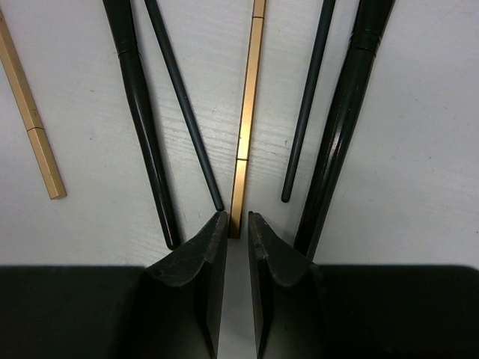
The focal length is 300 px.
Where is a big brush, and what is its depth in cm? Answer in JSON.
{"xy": [344, 112], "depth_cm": 14.1}
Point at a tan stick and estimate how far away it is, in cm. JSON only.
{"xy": [247, 112], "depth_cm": 15.0}
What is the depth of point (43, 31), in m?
0.165
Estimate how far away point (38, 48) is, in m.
0.164
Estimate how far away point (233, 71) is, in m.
0.155
